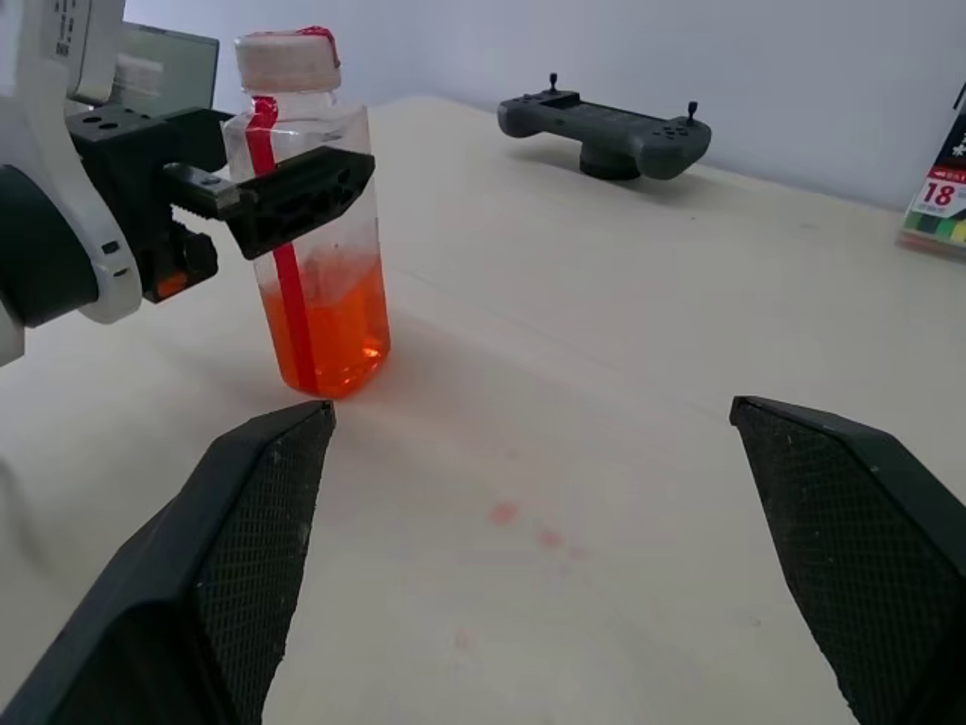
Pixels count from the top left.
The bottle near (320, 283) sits 26cm from the camera.
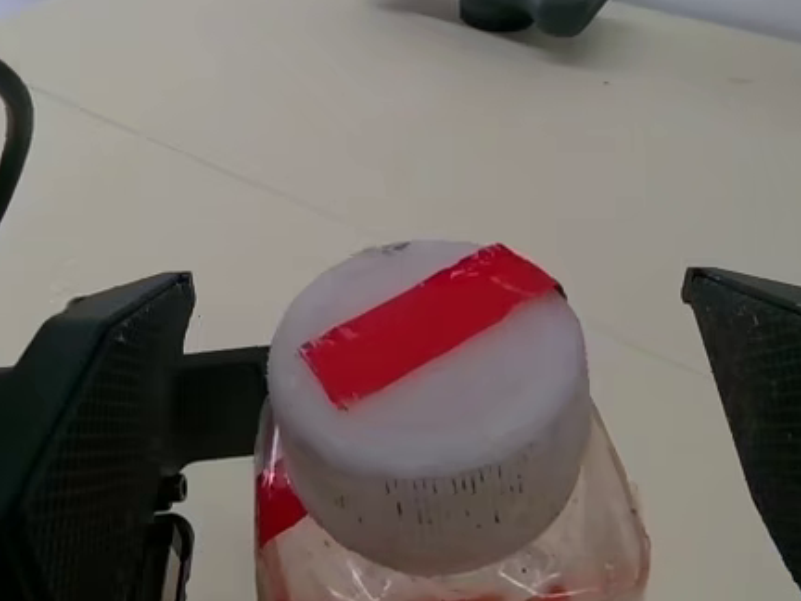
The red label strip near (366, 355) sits 8cm from the camera.
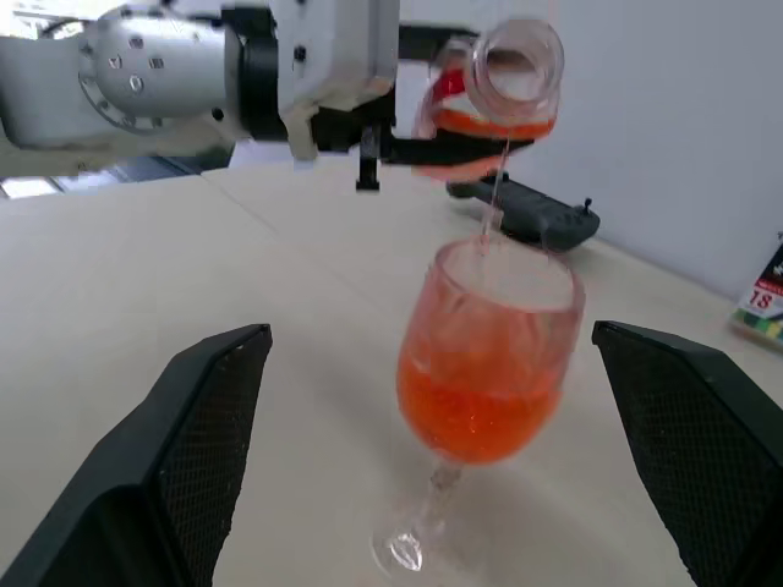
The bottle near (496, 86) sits 20cm from the camera.
